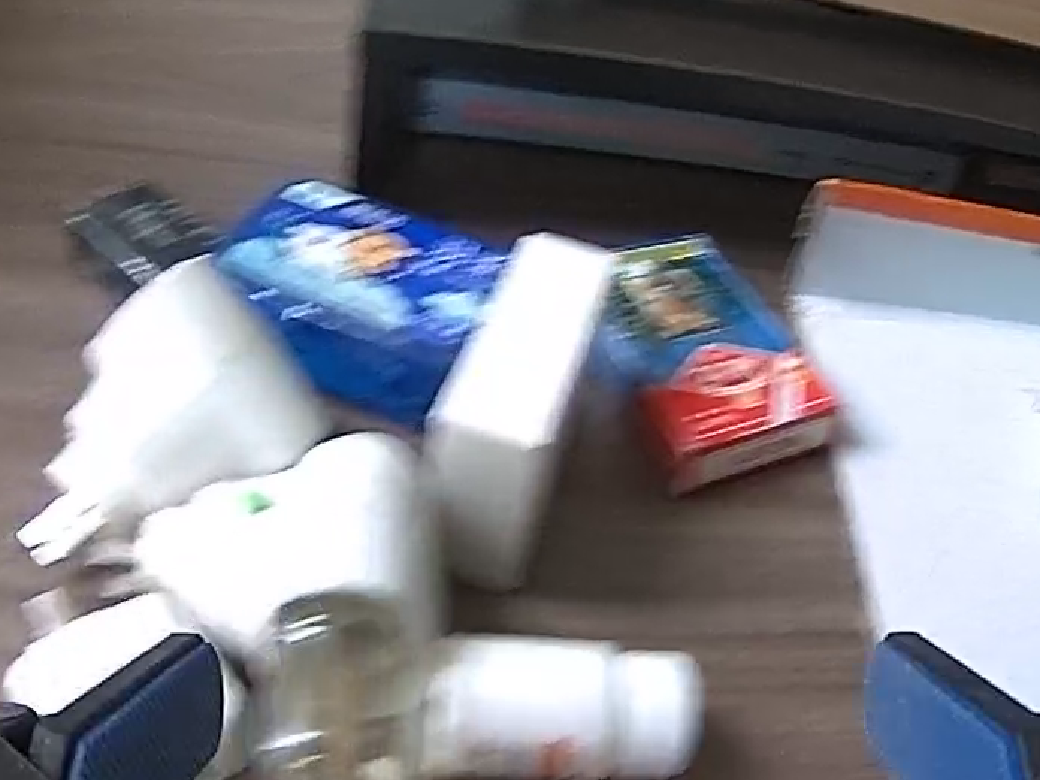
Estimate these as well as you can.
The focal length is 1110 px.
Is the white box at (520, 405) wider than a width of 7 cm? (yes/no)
No.
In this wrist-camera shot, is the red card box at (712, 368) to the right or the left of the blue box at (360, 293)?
Right.
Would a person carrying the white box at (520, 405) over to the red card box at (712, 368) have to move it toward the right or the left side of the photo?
Right.
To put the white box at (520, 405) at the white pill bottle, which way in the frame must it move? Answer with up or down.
Down.
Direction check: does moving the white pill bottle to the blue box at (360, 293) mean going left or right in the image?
Left.
